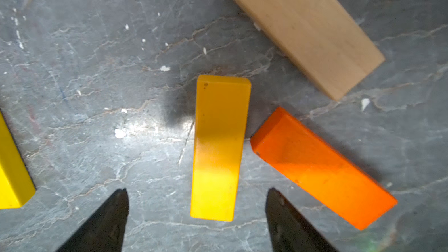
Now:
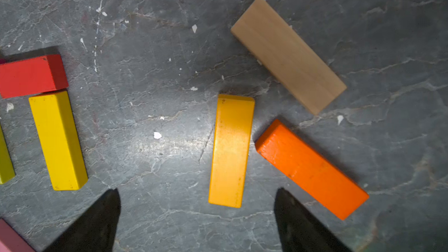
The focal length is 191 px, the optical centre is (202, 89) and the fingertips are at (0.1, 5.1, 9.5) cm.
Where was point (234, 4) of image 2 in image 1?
out of view
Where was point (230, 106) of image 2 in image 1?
[216, 92]
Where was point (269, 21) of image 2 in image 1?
out of view
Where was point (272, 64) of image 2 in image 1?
[277, 28]
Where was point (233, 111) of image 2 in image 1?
[220, 99]
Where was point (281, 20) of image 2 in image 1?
out of view
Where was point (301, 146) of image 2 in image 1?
[311, 140]
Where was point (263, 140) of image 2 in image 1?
[261, 135]
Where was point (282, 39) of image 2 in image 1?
out of view
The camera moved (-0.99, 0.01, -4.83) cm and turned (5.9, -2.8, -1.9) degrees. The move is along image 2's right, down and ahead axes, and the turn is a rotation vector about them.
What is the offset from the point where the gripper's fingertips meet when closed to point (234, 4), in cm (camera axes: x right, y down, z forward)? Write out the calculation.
In image 1: out of view, so can't triangulate
Depth ≈ 15.2 cm
Right of the camera ≈ 2.6 cm
Down from the camera ≈ -6.2 cm
From the fingertips = (right, down, depth) − fingertips = (2.6, -6.2, 15.2) − (0.1, 5.1, 9.5) = (2.5, -11.3, 5.7) cm
Between the fingers? no
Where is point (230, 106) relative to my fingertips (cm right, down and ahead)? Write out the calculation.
In image 1: (216, 92)
Lens distortion: small
With the camera's turn undone = (216, 92) rotated by (-5.9, 2.8, 1.9) degrees = (225, 112)
Shift in y = 112 − 106 = 6 px, too small to triangulate
Depth ≈ 15.2 cm
Right of the camera = (x − centre x) × depth ÷ focal length = (230 − 202) × 15.2 ÷ 191 = 2.2 cm
Down from the camera = (y − centre y) × depth ÷ focal length = (106 − 89) × 15.2 ÷ 191 = 1.4 cm
From the fingertips = (right, down, depth) − fingertips = (2.2, 1.4, 15.2) − (0.1, 5.1, 9.5) = (2.1, -3.7, 5.7) cm
Between the fingers? no
